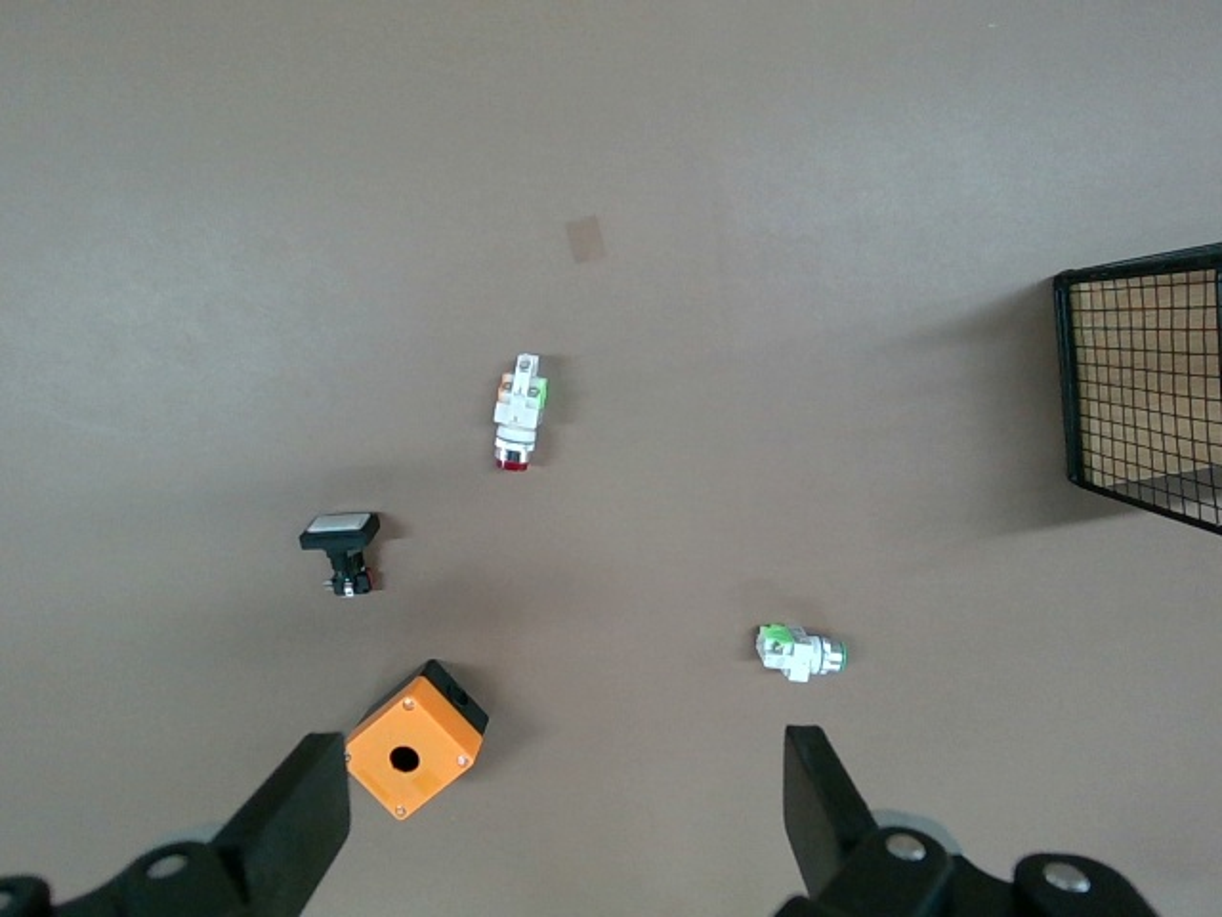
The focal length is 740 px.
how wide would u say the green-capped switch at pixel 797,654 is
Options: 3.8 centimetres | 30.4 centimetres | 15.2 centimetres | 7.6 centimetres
3.8 centimetres
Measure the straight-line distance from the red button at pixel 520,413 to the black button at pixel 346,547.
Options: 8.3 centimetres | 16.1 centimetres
16.1 centimetres
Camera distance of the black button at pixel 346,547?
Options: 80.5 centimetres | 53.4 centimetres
53.4 centimetres
